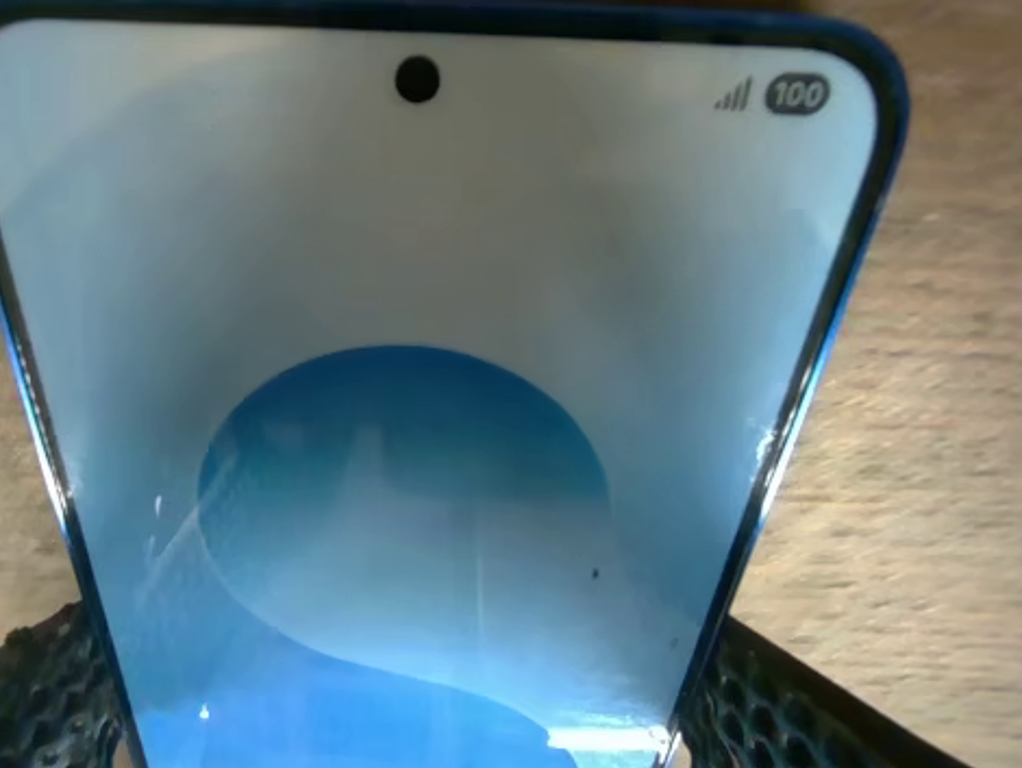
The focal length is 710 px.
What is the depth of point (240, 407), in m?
0.068
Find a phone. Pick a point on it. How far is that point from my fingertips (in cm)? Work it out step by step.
Where the fingertips would meet: at (411, 643), depth ≈ 9.5 cm
Phone: at (425, 251), depth ≈ 5.9 cm
Forward = object depth − fingertip depth = 5.9 − 9.5 = -3.6 cm
Right of the fingertips ≈ 0.2 cm
Down from the fingertips ≈ -4.6 cm
Straight-line distance = √(forward² + right² + down²) = √((-3.6)² + 0.2² + (-4.6)²) = 5.8 cm
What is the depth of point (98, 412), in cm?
6.8
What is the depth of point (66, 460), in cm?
7.1
